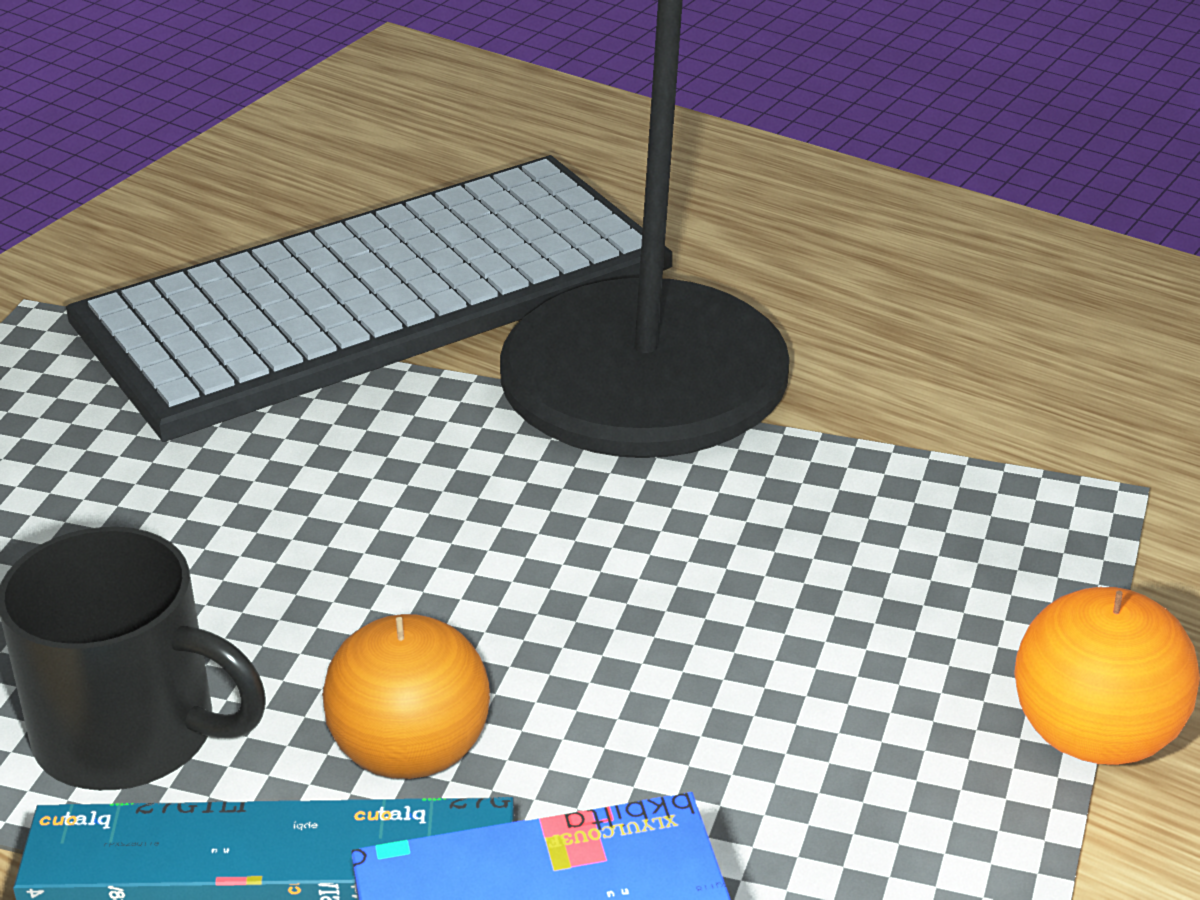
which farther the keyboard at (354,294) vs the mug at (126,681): keyboard
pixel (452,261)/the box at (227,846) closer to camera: box at (227,846)
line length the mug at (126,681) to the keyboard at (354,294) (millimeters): 352
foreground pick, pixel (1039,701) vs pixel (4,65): pixel (1039,701)
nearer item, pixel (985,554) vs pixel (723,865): pixel (723,865)
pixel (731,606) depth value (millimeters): 983
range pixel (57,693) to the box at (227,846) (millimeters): 103
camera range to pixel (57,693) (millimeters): 868
